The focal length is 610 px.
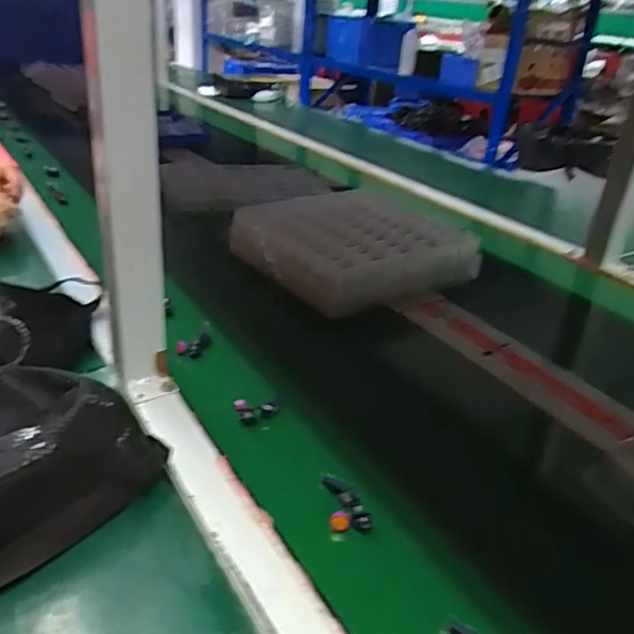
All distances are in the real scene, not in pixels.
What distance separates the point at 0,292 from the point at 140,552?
0.291 meters

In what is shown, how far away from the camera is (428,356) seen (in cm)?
81.9

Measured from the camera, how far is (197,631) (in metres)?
0.363

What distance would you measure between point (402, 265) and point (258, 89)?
5.556ft

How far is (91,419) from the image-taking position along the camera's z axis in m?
0.431

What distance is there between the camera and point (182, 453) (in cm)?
48.9

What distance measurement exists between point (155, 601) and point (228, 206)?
0.741m

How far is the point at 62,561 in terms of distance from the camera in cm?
39.8

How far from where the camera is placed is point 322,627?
36.9cm

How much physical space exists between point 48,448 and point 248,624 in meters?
0.176

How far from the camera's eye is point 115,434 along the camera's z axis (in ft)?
1.442

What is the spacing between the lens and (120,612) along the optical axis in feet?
1.212

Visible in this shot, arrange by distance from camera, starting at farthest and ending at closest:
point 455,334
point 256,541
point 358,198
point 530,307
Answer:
point 530,307, point 358,198, point 455,334, point 256,541

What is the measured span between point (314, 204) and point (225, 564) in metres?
0.613

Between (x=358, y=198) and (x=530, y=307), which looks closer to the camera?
(x=358, y=198)

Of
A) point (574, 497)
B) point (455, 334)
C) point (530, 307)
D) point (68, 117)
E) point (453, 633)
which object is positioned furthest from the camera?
point (68, 117)

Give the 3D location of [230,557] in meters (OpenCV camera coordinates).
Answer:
(-0.057, 0.160, 0.408)

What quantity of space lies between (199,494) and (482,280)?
2.214 ft

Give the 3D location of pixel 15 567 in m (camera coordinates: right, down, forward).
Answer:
(-0.191, 0.158, 0.388)

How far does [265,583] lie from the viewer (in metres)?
0.393

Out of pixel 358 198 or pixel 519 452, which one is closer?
pixel 519 452

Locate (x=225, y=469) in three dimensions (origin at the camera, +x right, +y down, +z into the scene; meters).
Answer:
(-0.073, 0.121, 0.488)

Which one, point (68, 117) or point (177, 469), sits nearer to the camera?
point (177, 469)
